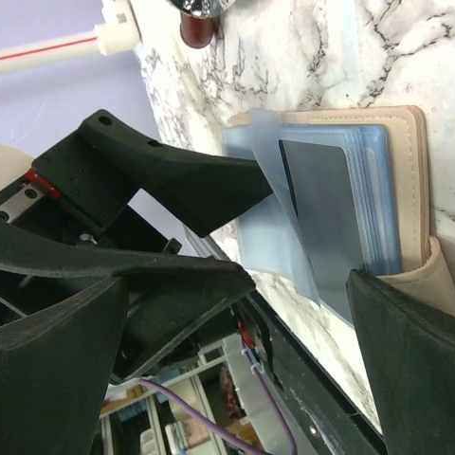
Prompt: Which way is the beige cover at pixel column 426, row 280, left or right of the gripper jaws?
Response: Right, I think.

